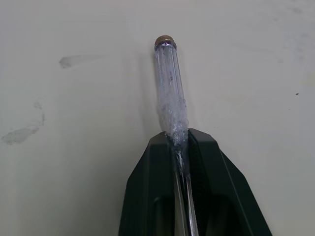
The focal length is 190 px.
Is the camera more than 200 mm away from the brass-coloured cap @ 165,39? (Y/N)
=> N
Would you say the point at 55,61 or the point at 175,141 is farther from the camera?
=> The point at 55,61 is further.
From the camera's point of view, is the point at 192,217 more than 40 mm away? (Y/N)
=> Y
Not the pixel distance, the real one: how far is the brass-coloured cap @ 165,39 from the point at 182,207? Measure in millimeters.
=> It's about 92 mm.
